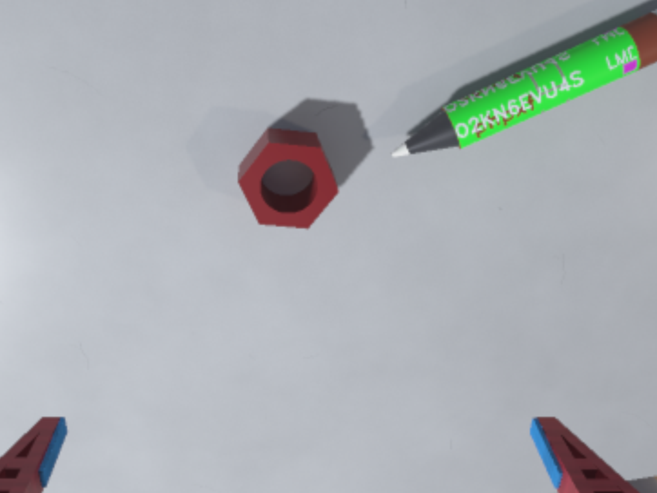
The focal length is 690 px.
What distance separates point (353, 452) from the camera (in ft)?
1.10

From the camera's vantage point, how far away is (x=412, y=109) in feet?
0.85

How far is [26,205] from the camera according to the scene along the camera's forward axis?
0.26 metres

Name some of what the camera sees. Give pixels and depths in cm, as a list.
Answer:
- nut (293,203): 26.0 cm
- marker (559,78): 24.2 cm

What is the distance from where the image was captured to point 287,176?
0.27 metres

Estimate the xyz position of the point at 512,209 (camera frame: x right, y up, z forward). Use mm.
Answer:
(73, 15, 282)

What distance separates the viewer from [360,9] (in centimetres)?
23.9

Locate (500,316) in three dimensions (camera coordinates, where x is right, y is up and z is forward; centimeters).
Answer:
(7.4, -3.0, 30.5)

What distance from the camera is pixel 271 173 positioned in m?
0.26

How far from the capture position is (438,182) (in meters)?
0.27

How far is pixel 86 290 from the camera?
0.914ft
